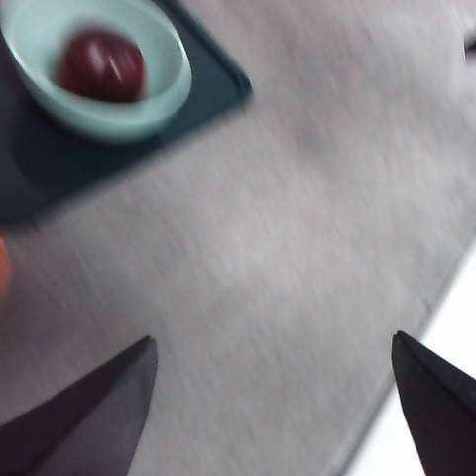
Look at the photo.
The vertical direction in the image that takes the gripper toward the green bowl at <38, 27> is up.
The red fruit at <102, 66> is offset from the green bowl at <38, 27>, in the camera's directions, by 5.4 cm to the right, 3.6 cm down and 1.7 cm back.
